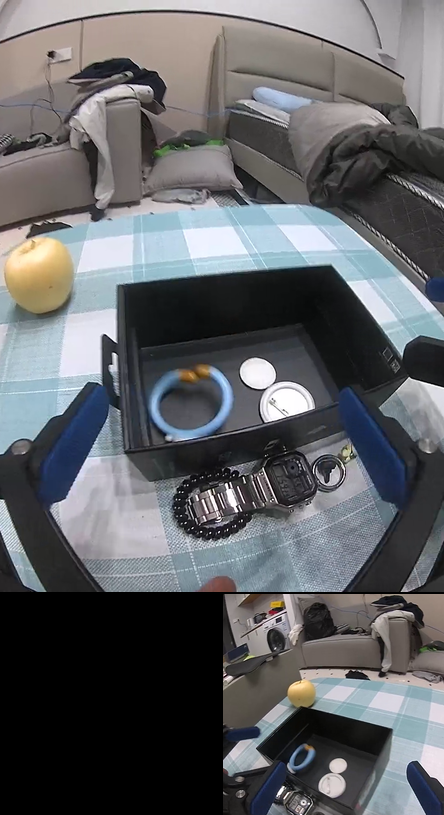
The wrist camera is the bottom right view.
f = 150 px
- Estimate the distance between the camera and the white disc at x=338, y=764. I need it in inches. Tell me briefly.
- Close to 9.4 in.
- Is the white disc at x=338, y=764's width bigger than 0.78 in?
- yep
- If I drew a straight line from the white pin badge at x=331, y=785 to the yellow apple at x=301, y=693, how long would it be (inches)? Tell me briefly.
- My estimate is 9.2 in.
